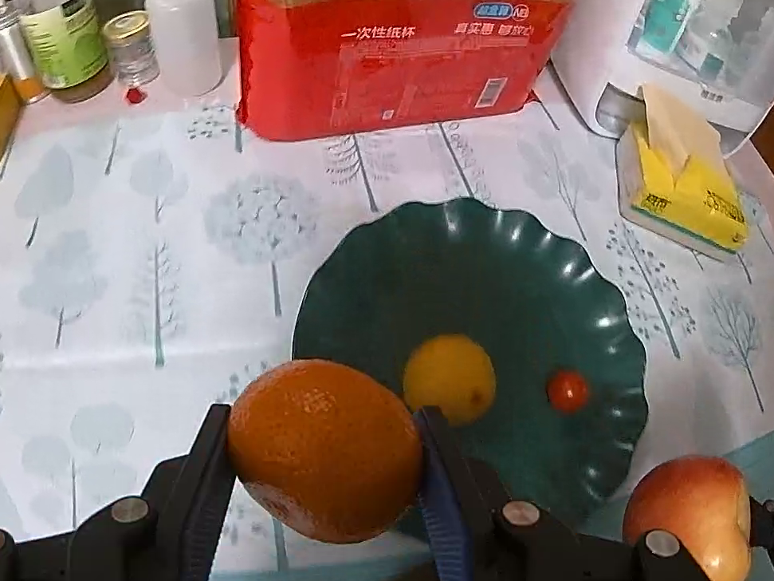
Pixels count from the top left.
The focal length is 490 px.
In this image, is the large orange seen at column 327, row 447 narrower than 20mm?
no

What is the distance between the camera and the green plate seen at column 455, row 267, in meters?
0.336m

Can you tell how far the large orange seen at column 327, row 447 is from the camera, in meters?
0.092m

